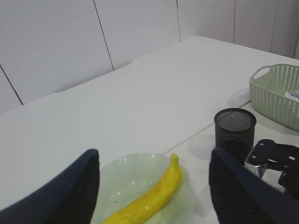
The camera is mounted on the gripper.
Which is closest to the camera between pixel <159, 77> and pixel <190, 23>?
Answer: Pixel <159, 77>.
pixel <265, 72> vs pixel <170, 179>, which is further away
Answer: Pixel <265, 72>.
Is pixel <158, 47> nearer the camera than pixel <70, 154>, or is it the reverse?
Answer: Pixel <70, 154>.
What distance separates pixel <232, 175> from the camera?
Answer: About 9.2 cm.
